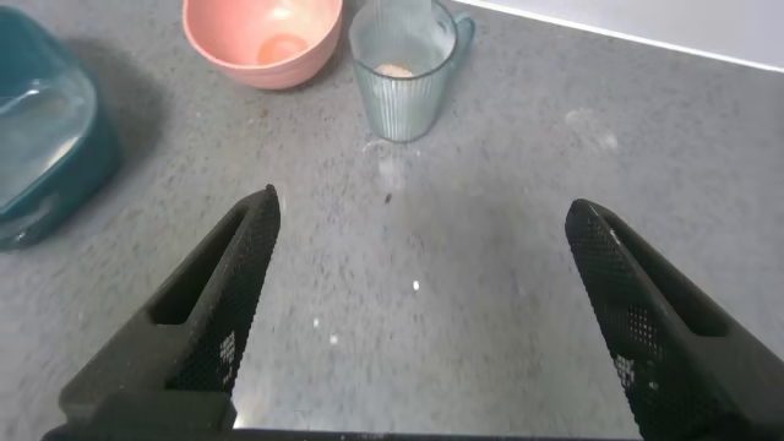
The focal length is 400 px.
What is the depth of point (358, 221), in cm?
37.1
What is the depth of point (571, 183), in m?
0.38
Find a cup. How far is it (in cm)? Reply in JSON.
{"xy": [407, 54], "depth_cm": 35.2}
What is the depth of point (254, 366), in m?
0.33
